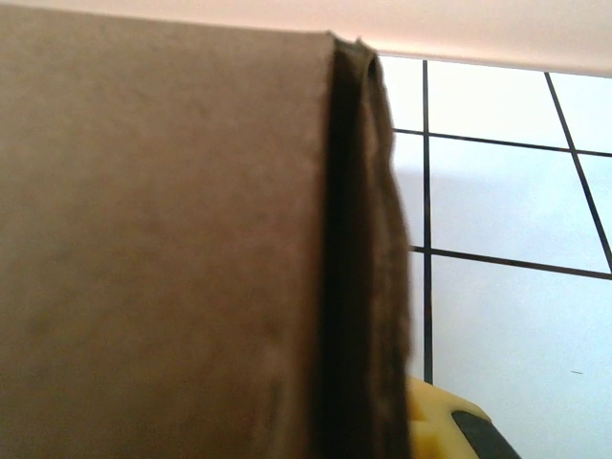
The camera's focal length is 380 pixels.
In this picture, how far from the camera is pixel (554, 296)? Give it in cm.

19.3 cm

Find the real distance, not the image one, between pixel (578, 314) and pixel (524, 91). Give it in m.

0.191 m

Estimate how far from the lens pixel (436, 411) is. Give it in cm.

6.3 cm

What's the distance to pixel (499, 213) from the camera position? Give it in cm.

22.5 cm

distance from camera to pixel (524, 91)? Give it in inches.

11.7 in

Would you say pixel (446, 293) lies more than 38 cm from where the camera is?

No

